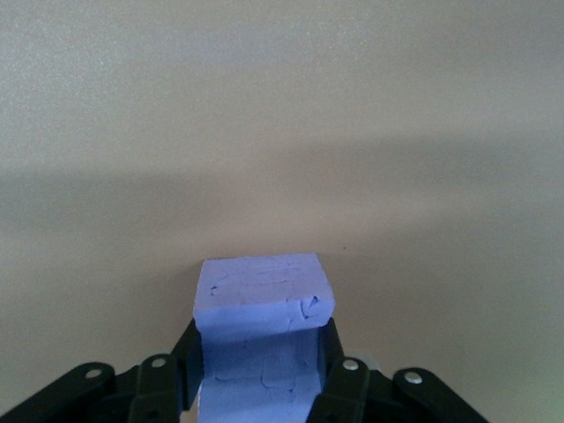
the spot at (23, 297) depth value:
18.1 centimeters
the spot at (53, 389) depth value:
9.9 centimeters
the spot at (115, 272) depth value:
18.4 centimeters
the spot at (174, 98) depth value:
16.3 centimeters
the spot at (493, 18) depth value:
16.9 centimeters
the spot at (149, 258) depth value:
18.3 centimeters
